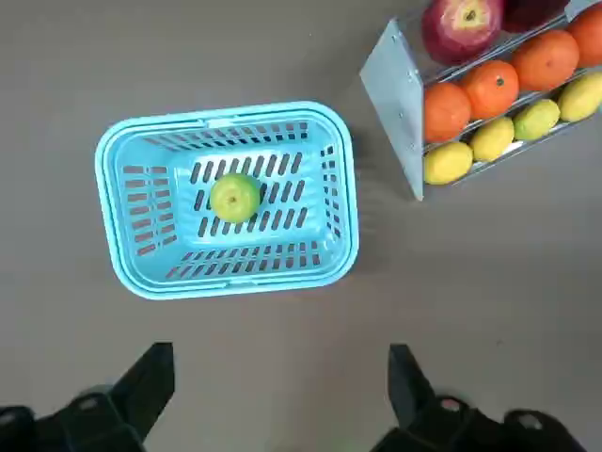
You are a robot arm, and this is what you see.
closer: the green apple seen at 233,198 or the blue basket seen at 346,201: The blue basket
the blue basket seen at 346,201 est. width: 32 centimetres
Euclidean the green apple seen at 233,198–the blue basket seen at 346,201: 20 centimetres
